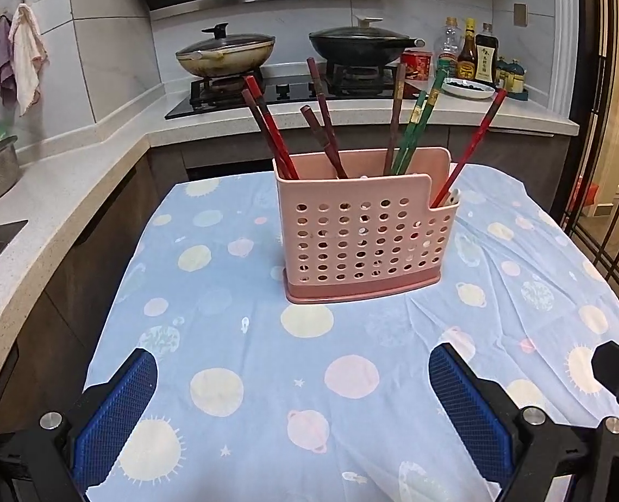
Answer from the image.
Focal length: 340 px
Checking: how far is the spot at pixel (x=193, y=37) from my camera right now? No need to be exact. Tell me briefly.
The spot at pixel (x=193, y=37) appears at a camera distance of 106 cm.
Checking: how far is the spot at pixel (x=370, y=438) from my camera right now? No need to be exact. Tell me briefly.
The spot at pixel (x=370, y=438) appears at a camera distance of 24 cm.
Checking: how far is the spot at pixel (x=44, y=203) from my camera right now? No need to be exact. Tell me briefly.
The spot at pixel (x=44, y=203) appears at a camera distance of 48 cm.
